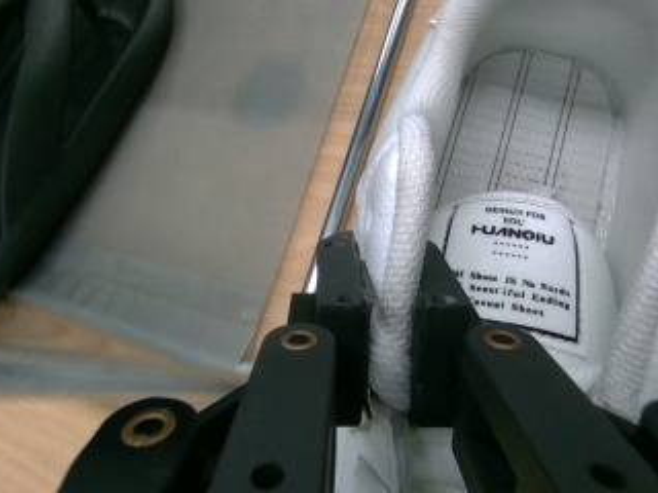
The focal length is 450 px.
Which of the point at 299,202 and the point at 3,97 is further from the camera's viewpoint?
the point at 3,97

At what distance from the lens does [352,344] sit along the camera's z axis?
80 mm

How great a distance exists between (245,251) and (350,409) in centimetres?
15.9

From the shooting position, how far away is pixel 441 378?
8.0 centimetres

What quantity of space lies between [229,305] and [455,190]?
124 mm

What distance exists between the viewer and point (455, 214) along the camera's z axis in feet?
0.480

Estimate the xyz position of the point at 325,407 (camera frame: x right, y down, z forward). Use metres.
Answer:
(0.000, 0.021, 0.057)

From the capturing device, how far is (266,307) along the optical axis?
21.7cm

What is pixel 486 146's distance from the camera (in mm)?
169

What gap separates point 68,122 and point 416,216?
26.2cm

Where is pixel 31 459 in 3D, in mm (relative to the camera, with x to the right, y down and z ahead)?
(-162, 116, 246)

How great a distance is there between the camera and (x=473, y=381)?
0.069 meters

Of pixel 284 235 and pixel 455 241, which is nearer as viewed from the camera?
pixel 455 241

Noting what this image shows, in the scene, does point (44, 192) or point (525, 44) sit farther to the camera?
point (44, 192)

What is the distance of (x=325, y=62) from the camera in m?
0.256

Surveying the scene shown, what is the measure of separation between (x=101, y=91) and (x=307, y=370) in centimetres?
28.2

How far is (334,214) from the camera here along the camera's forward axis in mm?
220

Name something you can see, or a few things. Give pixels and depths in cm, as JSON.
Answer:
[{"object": "printed insole label", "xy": [515, 266], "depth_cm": 12.4}]
